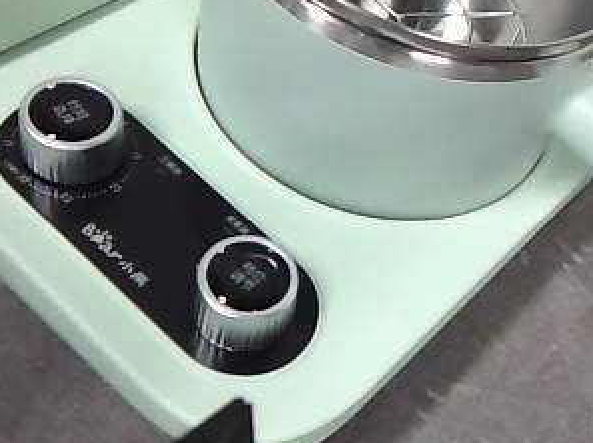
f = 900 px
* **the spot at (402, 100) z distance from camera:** 285 millimetres
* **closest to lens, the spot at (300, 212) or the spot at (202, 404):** the spot at (202, 404)
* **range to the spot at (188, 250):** 314 millimetres
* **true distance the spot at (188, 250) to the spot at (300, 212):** 45 millimetres
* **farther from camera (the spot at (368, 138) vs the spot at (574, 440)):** the spot at (574, 440)
